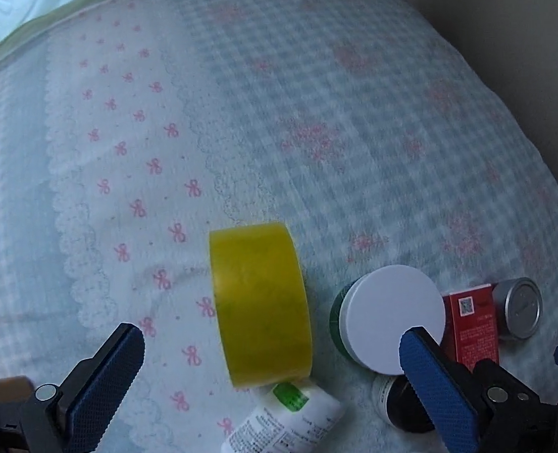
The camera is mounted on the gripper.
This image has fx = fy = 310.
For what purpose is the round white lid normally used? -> It is normally used to close a container and protect its contents.
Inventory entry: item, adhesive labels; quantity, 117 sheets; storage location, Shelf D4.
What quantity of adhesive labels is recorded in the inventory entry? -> The recorded quantity is 117 sheets.
The yellow tape roll seen at column 261, row 305 closer than the white lid seen at column 392, row 318? True or false? -> True
The red box seen at column 475, row 328 or the blue checked quilt seen at column 324, row 108: which one is nearer the camera? -> The red box
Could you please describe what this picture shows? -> The picture shows a yellow object with a curved face standing among several small containers and a red box on a patterned fabric, with dark gripper fingers at the lower edge.
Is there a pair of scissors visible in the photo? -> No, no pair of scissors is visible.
